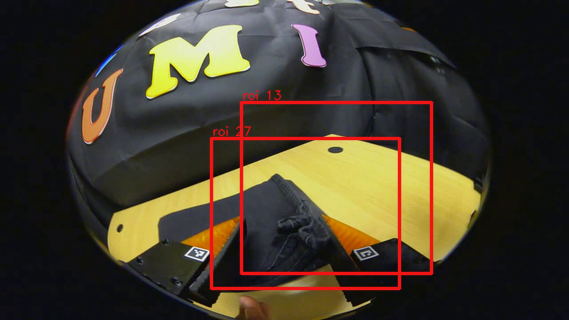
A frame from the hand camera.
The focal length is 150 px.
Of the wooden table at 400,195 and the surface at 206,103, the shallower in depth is the wooden table at 400,195.
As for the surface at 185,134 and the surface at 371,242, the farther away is the surface at 185,134.
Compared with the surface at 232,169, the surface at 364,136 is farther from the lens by 20.1 centimetres.
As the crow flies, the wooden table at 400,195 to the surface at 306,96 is 48.8 centimetres.
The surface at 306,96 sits 49.2 centimetres from the camera.
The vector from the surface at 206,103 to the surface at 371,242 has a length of 46.9 centimetres.
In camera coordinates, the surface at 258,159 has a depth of 48.7 centimetres.
